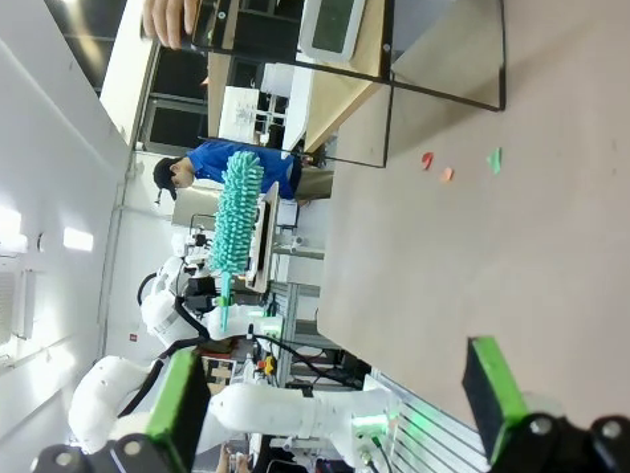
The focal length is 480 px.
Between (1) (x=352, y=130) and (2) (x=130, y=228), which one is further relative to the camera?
(2) (x=130, y=228)

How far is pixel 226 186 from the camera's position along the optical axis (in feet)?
3.404

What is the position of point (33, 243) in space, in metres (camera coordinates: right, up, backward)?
(-2.157, -0.066, -3.236)

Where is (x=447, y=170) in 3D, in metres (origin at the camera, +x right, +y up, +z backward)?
(0.188, 0.093, -0.654)

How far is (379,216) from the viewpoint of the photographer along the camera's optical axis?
90.5 cm

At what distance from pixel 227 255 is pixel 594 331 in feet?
2.638

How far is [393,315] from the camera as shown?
0.781 meters

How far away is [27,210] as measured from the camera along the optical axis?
10.100 ft

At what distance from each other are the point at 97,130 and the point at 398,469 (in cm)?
448.5

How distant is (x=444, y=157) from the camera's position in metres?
0.665

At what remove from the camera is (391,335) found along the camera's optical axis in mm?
771

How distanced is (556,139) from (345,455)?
863 mm

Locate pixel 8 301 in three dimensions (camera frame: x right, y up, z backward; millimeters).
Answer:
(-2151, -474, -2866)

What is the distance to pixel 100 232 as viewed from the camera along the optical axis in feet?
16.291

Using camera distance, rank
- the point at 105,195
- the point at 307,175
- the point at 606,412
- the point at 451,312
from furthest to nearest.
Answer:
the point at 105,195 → the point at 307,175 → the point at 451,312 → the point at 606,412

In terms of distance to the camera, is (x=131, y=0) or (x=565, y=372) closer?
(x=565, y=372)

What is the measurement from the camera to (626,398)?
0.296m

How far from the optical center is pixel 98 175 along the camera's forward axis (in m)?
4.681

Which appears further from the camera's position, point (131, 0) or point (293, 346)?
point (131, 0)

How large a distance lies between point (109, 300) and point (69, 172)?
1.947 m

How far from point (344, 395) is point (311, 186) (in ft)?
5.821

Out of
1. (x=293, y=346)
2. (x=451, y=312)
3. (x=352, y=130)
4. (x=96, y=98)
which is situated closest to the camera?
(x=451, y=312)

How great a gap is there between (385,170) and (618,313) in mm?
621
